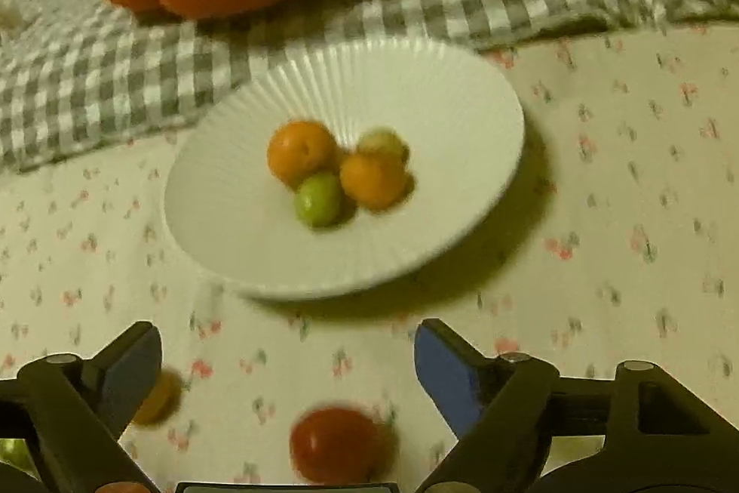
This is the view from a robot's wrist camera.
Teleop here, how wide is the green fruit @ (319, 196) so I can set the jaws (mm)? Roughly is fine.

27

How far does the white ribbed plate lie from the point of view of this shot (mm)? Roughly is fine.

321

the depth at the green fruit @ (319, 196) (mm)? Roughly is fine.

310

